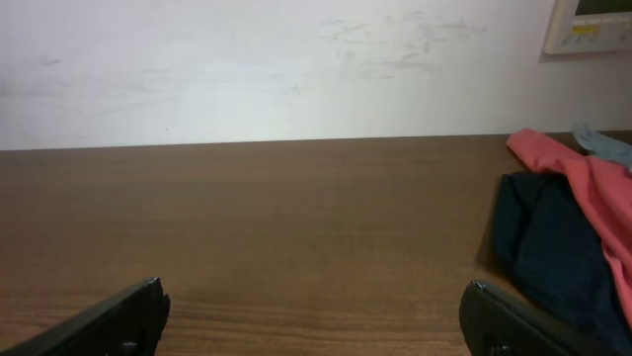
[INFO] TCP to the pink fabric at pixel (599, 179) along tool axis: 250 millimetres
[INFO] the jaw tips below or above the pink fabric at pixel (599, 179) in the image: below
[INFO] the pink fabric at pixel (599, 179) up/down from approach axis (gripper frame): 78 millimetres down
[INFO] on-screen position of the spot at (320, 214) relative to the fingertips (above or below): above
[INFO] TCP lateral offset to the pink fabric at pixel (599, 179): 317 millimetres right
